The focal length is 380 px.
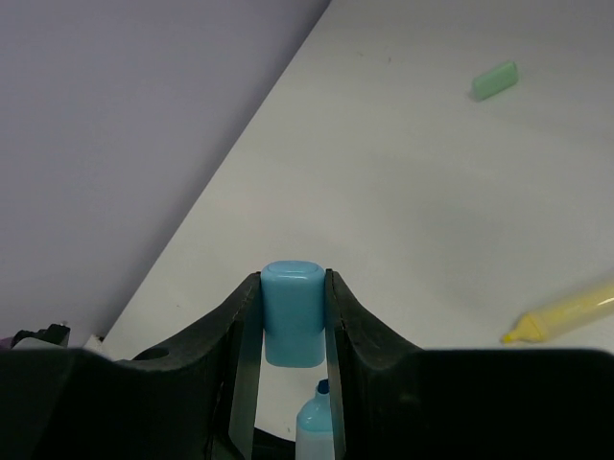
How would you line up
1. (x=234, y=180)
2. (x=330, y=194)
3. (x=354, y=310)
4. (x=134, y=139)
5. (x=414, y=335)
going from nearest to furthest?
(x=354, y=310) → (x=414, y=335) → (x=330, y=194) → (x=134, y=139) → (x=234, y=180)

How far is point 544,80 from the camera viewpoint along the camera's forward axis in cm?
37.2

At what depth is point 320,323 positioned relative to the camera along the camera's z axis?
134mm

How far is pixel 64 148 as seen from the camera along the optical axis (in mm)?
459

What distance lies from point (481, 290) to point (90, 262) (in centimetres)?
50.3

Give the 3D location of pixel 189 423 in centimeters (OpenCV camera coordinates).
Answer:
(-1.8, 2.9, 5.7)

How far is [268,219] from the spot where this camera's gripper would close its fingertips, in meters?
0.348

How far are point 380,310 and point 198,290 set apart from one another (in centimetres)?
26.1

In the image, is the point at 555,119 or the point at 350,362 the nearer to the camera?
the point at 350,362

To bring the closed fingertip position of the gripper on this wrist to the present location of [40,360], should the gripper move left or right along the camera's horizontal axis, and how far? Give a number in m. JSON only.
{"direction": "left", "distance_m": 0.019}

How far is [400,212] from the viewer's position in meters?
0.395

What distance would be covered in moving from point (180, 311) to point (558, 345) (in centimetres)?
42.6

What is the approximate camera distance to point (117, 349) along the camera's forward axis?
1.790 feet

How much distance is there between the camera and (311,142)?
0.510 meters

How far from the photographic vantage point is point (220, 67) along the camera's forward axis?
1.827ft

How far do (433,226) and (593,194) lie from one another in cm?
13.1

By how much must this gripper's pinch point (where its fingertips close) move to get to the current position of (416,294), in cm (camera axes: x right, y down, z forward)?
(10.5, 3.8, 20.2)

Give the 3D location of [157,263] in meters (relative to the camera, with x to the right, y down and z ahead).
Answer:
(-0.232, 0.046, 0.579)

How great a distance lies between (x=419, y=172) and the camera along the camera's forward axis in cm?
40.3

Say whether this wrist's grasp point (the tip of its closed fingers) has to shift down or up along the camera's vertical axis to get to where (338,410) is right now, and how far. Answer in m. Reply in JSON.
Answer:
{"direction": "down", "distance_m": 0.019}

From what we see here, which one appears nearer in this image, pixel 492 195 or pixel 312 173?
pixel 492 195

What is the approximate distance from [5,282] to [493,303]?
556 mm

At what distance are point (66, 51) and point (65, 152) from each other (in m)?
0.116

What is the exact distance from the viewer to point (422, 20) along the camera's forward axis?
0.497m

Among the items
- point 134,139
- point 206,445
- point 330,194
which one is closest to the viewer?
point 206,445

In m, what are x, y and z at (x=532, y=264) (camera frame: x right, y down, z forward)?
(0.185, 0.026, 0.310)

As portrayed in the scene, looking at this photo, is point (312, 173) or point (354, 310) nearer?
point (354, 310)
